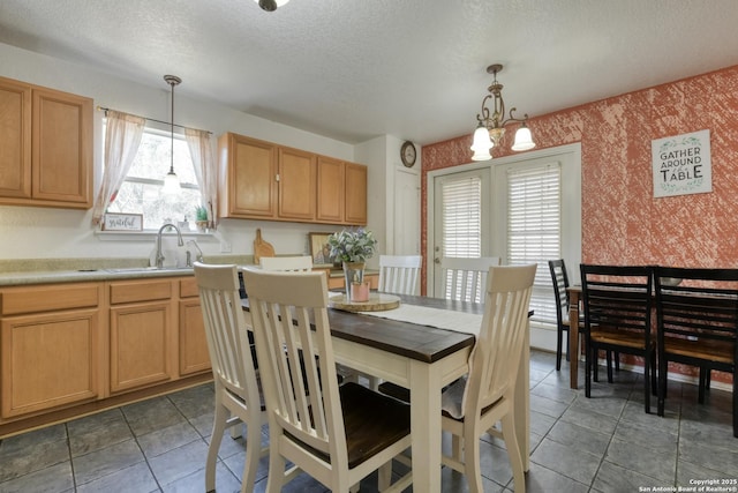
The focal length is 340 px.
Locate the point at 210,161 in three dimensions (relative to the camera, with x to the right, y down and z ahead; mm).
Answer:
(-1532, -825, 3273)

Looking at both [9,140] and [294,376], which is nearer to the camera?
[294,376]

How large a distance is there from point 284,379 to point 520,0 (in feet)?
7.57

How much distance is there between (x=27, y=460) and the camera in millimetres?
1760

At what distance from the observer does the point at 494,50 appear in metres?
2.39

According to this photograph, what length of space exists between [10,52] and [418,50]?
9.44ft

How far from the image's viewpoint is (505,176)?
3.85 m

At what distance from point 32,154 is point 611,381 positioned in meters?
4.55

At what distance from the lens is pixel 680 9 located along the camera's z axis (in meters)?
1.97

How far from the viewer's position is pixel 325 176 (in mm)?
3955

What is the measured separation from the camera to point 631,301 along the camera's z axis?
2.31m

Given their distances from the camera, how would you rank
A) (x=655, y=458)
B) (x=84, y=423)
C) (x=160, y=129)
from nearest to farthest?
(x=655, y=458), (x=84, y=423), (x=160, y=129)

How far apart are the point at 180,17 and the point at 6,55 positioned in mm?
1432

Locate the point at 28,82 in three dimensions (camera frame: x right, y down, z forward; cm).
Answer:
(-245, -118, 244)

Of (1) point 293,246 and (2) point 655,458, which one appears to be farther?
(1) point 293,246

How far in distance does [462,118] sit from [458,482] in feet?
10.8

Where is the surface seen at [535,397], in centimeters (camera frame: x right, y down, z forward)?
(122, 111, 248)

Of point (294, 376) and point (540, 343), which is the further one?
point (540, 343)

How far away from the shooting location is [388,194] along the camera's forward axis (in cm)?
421

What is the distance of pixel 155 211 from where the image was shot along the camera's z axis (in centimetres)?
306

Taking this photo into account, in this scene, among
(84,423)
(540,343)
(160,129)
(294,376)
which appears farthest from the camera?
(540,343)

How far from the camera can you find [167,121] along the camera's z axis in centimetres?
307

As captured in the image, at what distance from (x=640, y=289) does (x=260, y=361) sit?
249cm
